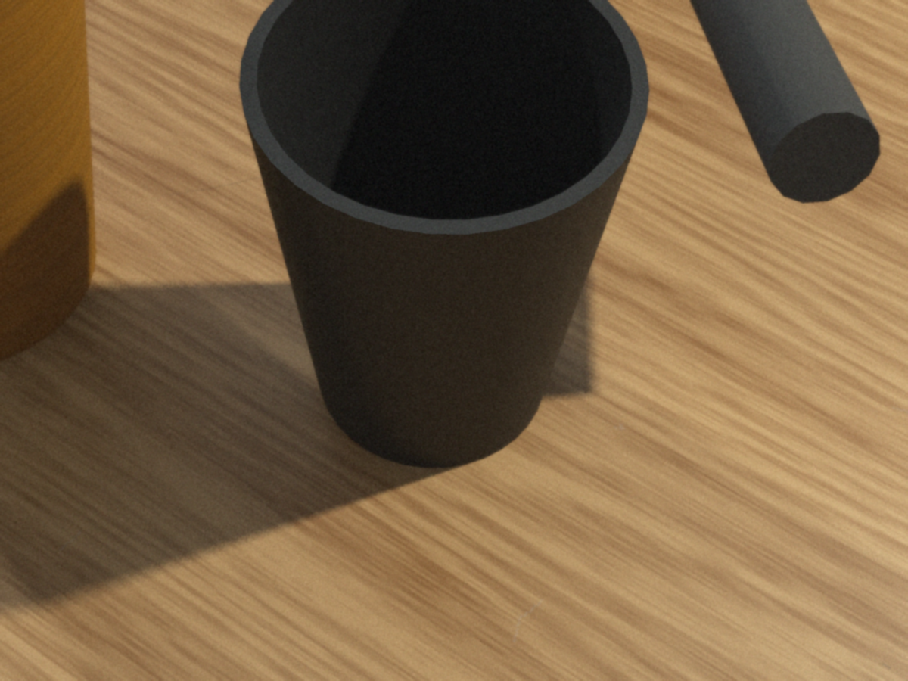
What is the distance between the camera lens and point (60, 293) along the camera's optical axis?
1.159ft

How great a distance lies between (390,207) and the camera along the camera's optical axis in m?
0.349

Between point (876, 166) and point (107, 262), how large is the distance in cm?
18.6

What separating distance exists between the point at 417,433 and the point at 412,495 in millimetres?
17

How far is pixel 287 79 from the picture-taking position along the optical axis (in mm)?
302

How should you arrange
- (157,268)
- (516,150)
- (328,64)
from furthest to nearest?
(157,268), (516,150), (328,64)

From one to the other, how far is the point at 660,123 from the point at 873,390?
8.9cm

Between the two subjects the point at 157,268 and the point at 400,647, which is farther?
the point at 157,268

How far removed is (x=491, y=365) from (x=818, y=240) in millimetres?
113

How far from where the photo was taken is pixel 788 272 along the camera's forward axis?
379 mm

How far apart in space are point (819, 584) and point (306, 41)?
0.489ft

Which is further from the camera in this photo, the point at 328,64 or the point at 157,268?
the point at 157,268

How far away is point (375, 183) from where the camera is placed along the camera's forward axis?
0.342 m

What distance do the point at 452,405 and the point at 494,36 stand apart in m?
0.072

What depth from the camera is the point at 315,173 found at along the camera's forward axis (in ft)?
1.065

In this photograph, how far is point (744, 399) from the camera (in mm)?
358

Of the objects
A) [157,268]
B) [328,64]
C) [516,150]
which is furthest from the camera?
[157,268]

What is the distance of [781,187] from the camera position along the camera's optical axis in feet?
1.035

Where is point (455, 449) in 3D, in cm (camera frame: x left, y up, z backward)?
(0.0, -2.2, -33.7)

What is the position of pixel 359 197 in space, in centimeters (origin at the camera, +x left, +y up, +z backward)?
(2.0, 3.0, -34.2)

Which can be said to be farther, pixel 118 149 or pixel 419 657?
pixel 118 149

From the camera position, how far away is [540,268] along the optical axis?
0.283 meters

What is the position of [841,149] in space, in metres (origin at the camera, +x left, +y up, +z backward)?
(-0.074, 0.036, -0.311)
